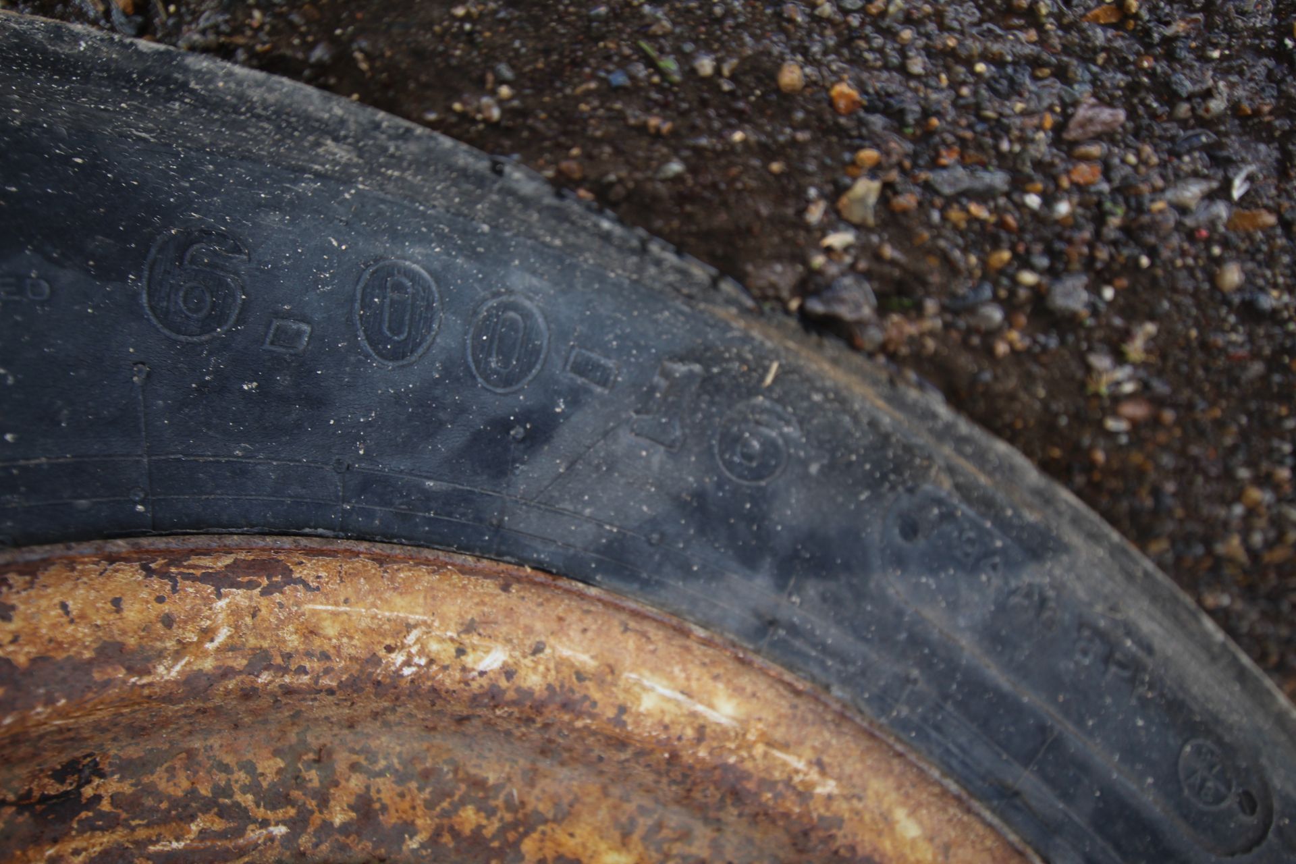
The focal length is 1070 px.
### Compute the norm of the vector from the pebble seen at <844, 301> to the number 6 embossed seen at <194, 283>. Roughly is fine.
16cm.

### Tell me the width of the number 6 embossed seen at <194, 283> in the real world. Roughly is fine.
2cm.

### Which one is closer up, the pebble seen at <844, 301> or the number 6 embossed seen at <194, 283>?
The number 6 embossed.

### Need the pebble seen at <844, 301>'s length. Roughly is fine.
2cm.

